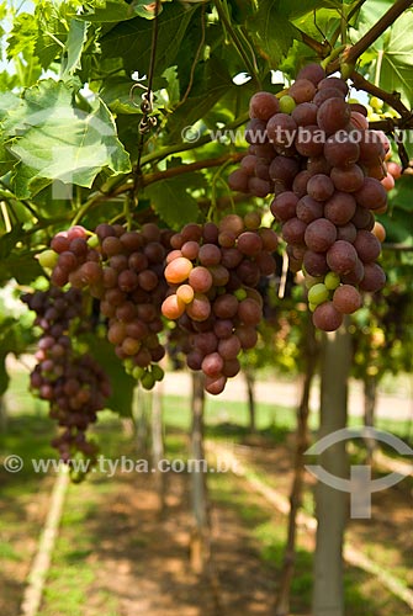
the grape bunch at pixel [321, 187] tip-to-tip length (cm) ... 16.9
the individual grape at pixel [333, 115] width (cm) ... 2.2
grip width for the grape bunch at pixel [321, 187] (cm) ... 10.6
